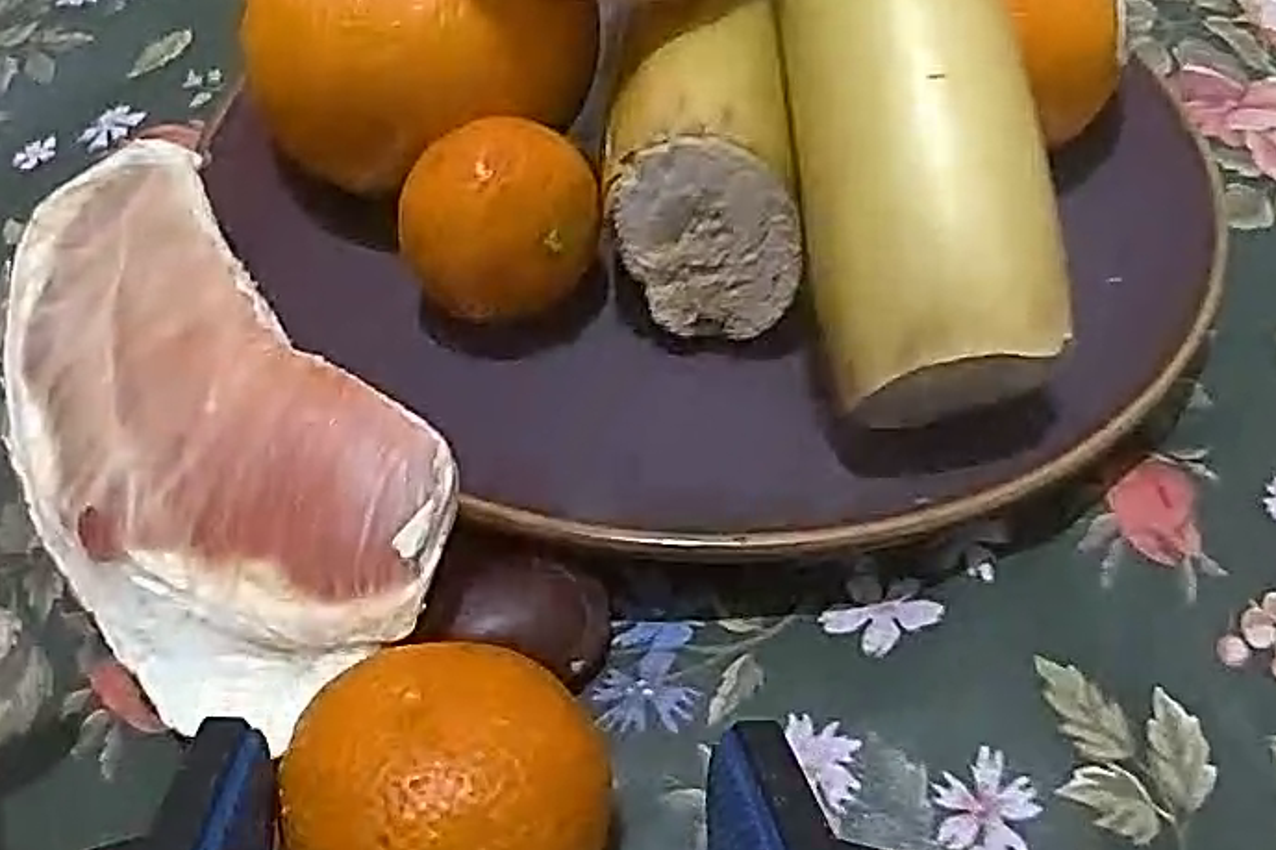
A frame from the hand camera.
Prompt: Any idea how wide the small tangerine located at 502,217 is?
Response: 32 mm

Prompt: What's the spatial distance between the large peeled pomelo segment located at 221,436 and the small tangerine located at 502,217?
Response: 56 mm

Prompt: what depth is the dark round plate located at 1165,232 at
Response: 172 mm

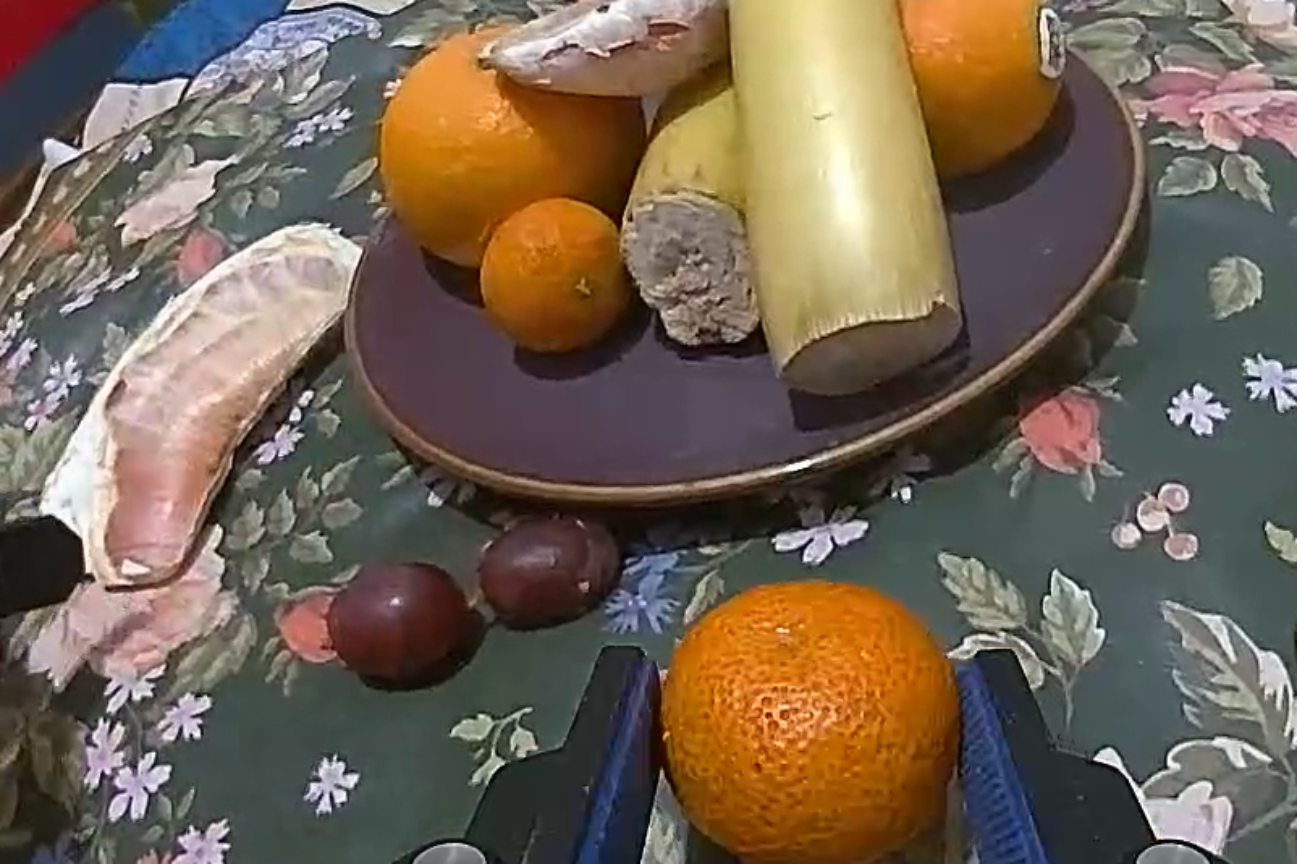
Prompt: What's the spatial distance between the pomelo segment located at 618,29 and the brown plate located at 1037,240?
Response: 100 mm

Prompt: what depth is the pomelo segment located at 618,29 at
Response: 195 mm

